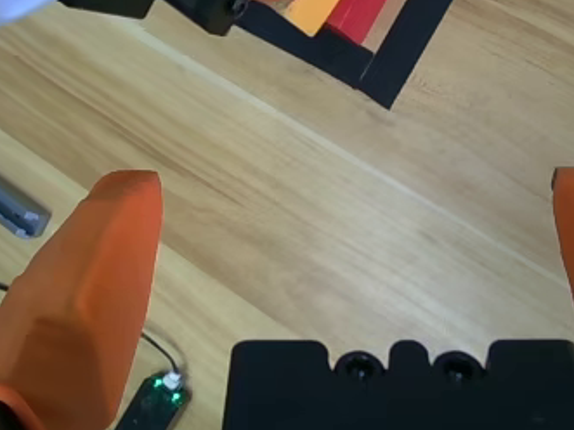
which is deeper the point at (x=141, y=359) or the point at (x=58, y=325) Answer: The point at (x=141, y=359)
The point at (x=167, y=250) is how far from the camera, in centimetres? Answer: Approximately 36.6 cm
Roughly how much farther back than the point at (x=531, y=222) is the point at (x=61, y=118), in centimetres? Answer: Approximately 8.2 cm
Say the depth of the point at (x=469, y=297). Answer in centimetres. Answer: Approximately 31.4 cm
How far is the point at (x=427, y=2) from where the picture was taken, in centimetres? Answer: Approximately 31.3 cm
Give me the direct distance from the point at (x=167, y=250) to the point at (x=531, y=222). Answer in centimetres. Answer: Approximately 18.5 cm
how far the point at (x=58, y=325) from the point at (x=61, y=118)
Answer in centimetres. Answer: Approximately 30.8 cm
